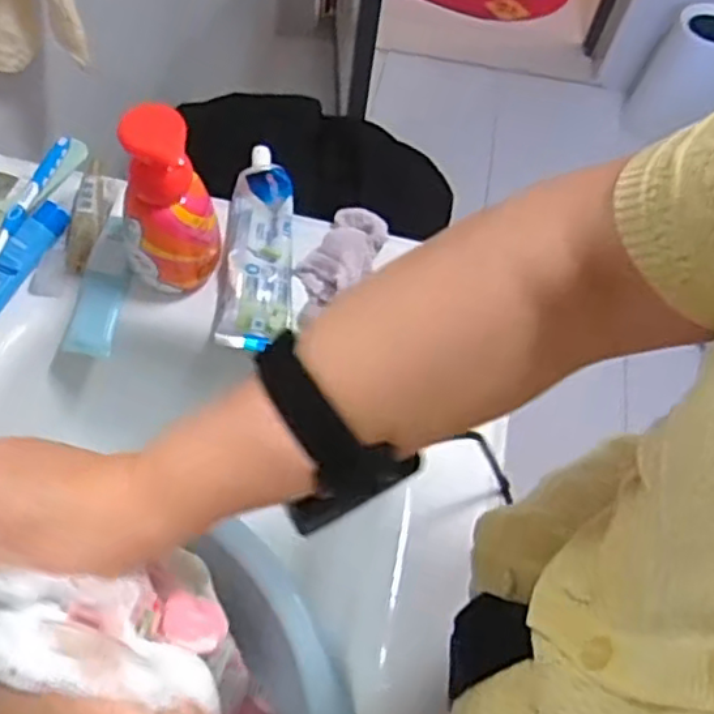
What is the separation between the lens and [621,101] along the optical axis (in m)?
1.791

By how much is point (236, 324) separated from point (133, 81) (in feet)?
5.432

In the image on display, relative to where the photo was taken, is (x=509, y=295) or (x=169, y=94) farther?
(x=169, y=94)

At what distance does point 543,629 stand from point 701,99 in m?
1.587

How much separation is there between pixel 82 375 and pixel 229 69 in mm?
1616

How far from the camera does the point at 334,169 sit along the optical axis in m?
1.136

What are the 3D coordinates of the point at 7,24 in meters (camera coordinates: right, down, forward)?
(-0.303, -0.288, 0.609)

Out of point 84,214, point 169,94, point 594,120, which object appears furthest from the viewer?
point 169,94

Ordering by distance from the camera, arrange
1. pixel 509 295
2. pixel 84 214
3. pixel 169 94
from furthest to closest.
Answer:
pixel 169 94 > pixel 84 214 > pixel 509 295

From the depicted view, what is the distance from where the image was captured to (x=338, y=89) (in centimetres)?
213.3

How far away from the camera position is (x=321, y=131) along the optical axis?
1.144 meters

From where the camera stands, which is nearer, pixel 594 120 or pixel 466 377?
pixel 466 377

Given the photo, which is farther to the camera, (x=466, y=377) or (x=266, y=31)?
(x=266, y=31)

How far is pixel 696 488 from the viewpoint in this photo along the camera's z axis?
9.85 inches

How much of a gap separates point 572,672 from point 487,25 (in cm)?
195.8

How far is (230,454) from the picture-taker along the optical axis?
320 millimetres

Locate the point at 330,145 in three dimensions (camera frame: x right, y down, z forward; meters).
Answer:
(-0.042, -0.320, 1.138)

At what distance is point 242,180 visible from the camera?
2.078ft

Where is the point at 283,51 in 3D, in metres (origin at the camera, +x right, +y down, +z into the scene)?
(-0.200, -0.831, 2.008)

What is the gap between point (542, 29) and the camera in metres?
1.972

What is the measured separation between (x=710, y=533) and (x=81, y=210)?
0.526 metres

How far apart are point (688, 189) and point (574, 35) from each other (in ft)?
6.318

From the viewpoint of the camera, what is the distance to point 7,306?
0.587 metres
